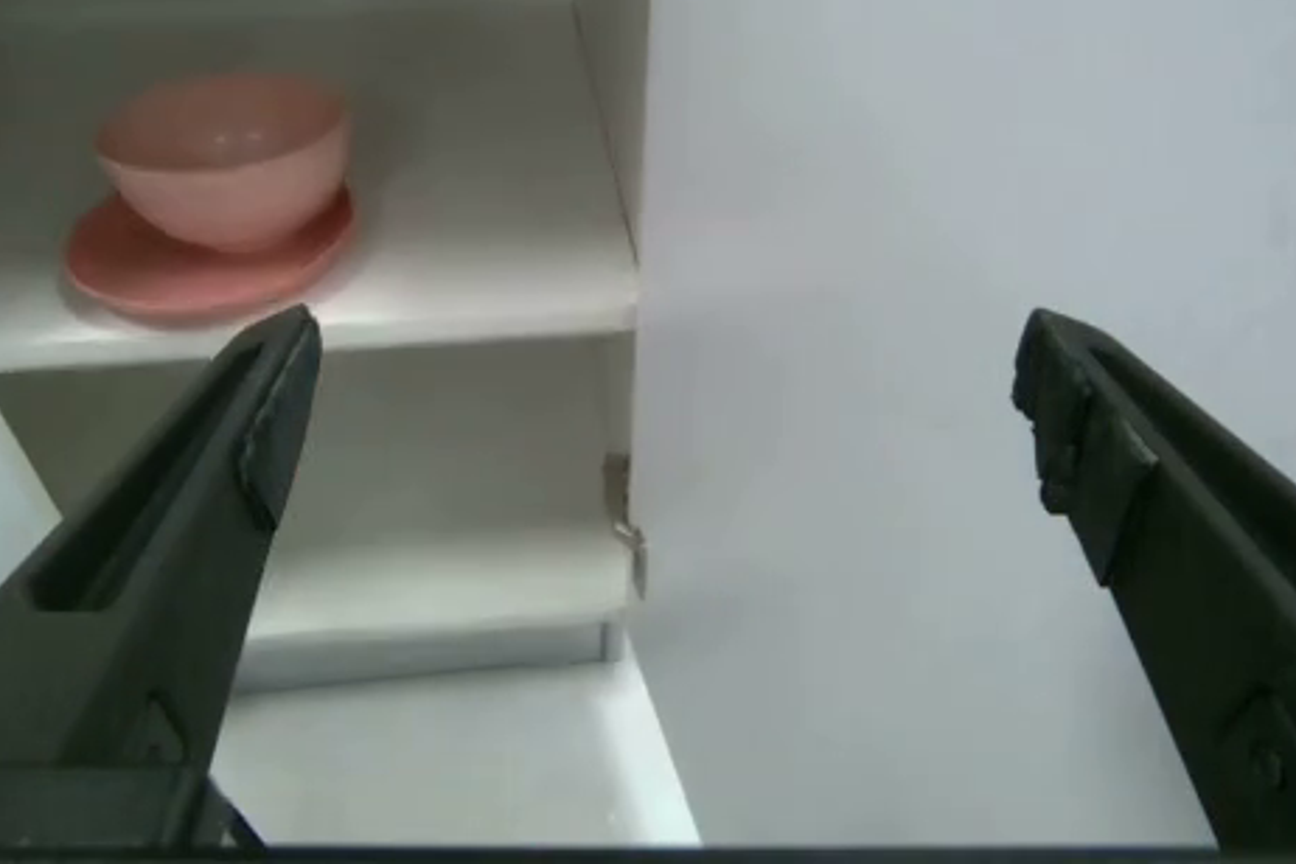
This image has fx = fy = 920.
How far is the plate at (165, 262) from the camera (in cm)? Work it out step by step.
Actual size ≈ 15.4 cm
Endpoints: (65, 267), (343, 254)
Apparent size = √((343 - 65)² + (267 - 254)²) = 278 px
Depth = focal length · actual size / apparent size = 920 · 15.4 / 278 = 51.0 cm
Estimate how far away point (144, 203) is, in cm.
49.1
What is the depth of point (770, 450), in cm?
36.2
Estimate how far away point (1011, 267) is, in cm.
20.2
